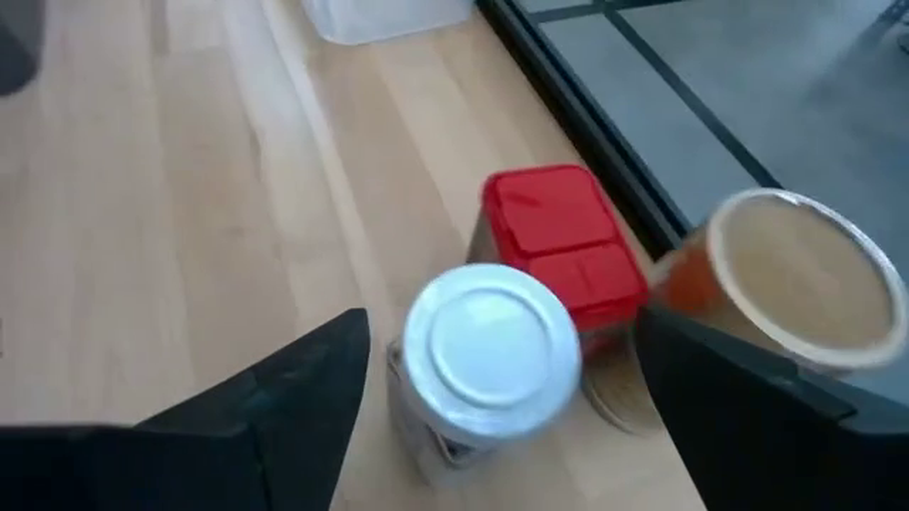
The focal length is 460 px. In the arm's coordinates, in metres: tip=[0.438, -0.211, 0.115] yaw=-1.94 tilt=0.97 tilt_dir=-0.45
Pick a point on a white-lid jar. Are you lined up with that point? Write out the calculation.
White-lid jar: pixel (490, 348)
Spot straight below the gripper: (497, 341)
Gap right in the image ≈ -0.002 m
Gap up in the image ≈ -0.002 m
Image right, in the arm's axes = (cos(yaw), sin(yaw)) = (cos(-1.94), sin(-1.94)) = (-0.361, -0.933)
Image up, in the arm's axes = (-sin(yaw), cos(yaw)) = (0.933, -0.361)
Move = gap right · image right + gap up · image up = -0.002 · (-0.361, -0.933) + (-0.002) · (0.933, -0.361) = (-0.001, 0.003) m
Target = tip + move = (0.438, -0.211) + (-0.001, 0.003) = (0.437, -0.208) m
Distance to move = √((-0.001)² + 0.003²) = 0.003 m
Lined up (within 0.02 m)? 0.003 < 0.02, so yes
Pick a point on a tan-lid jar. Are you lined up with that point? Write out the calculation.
Tan-lid jar: pixel (796, 270)
Spot straight below the gripper: (497, 341)
Gap right in the image ≈ 0.090 m
Gap up in the image ≈ 0.026 m
Image right, in the arm's axes = (cos(yaw), sin(yaw)) = (cos(-1.94), sin(-1.94)) = (-0.361, -0.933)
Image up, in the arm's axes = (-sin(yaw), cos(yaw)) = (0.933, -0.361)
Move = gap right · image right + gap up · image up = 0.090 · (-0.361, -0.933) + 0.026 · (0.933, -0.361) = (-0.008, -0.093) m
Target = tip + move = (0.438, -0.211) + (-0.008, -0.093) = (0.430, -0.304) m
Distance to move = √((-0.008)² + (-0.093)²) = 0.093 m
Lined up (within 0.02 m)? 0.093 ≥ 0.02, so no
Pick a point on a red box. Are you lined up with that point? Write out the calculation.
Red box: pixel (561, 263)
Spot straight below the gripper: (497, 341)
Gap right in the image ≈ 0.028 m
Gap up in the image ≈ 0.041 m
Image right, in the arm's axes = (cos(yaw), sin(yaw)) = (cos(-1.94), sin(-1.94)) = (-0.361, -0.933)
Image up, in the arm's axes = (-sin(yaw), cos(yaw)) = (0.933, -0.361)
Move = gap right · image right + gap up · image up = 0.028 · (-0.361, -0.933) + 0.041 · (0.933, -0.361) = (0.028, -0.041) m
Target = tip + move = (0.438, -0.211) + (0.028, -0.041) = (0.466, -0.252) m
Distance to move = √(0.028² + (-0.041)²) = 0.050 m
Lined up (within 0.02 m)? 0.050 ≥ 0.02, so no
